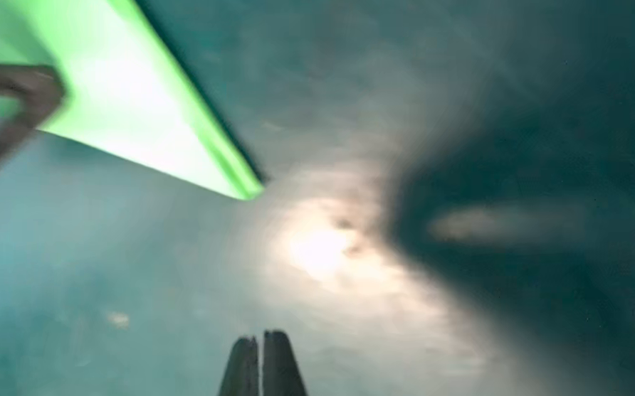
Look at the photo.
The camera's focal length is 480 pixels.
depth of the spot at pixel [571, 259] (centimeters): 9.6
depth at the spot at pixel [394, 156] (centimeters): 10.5
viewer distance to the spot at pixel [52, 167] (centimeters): 17.7
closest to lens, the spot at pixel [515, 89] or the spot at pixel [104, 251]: spot at pixel [515, 89]
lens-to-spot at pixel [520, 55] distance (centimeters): 8.6
